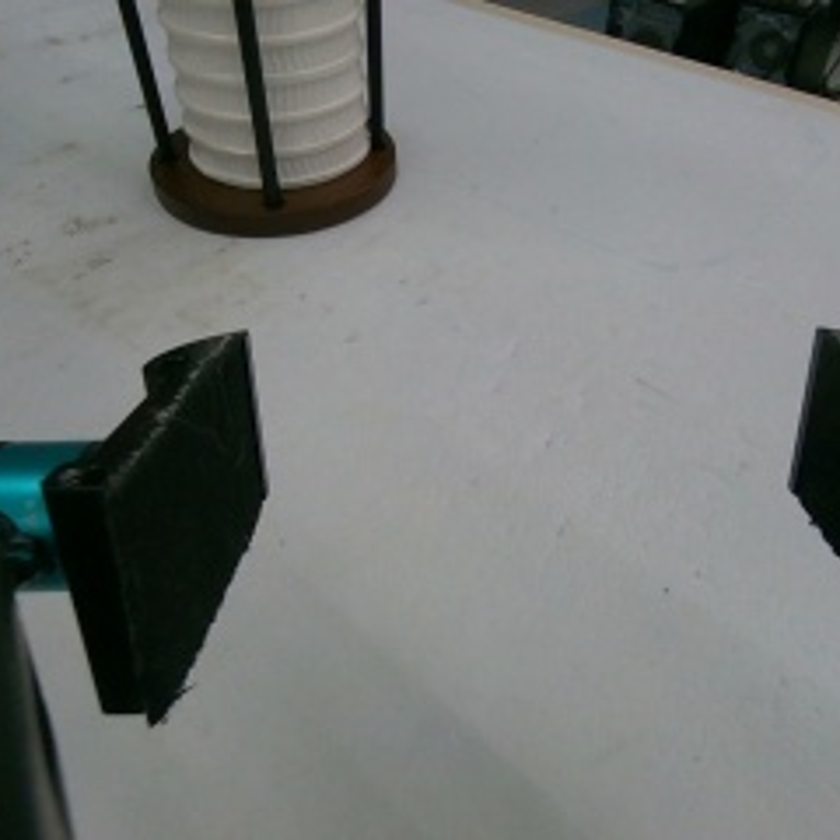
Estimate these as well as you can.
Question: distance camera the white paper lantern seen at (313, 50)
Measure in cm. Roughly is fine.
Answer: 28 centimeters

